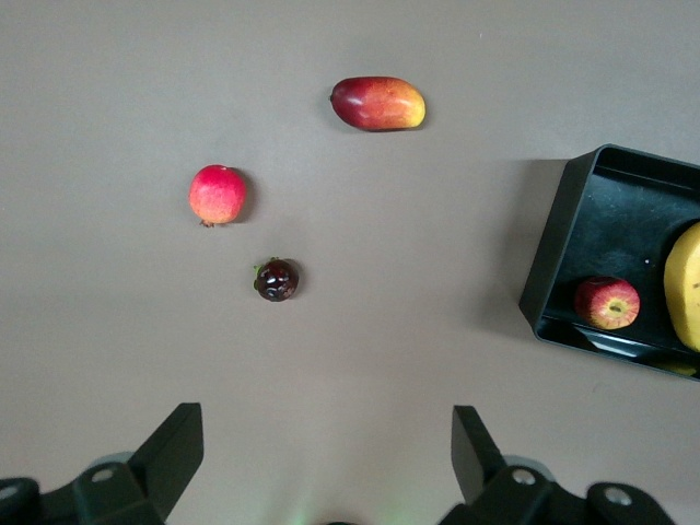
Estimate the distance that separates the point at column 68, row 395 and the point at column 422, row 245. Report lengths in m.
~0.644 metres
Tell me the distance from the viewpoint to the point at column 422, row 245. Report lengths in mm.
~614 millimetres
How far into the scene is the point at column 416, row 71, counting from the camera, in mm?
~567 millimetres
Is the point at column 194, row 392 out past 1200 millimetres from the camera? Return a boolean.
false
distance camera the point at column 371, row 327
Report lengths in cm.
~64.5 centimetres
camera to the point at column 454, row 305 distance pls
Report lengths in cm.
~62.7 centimetres
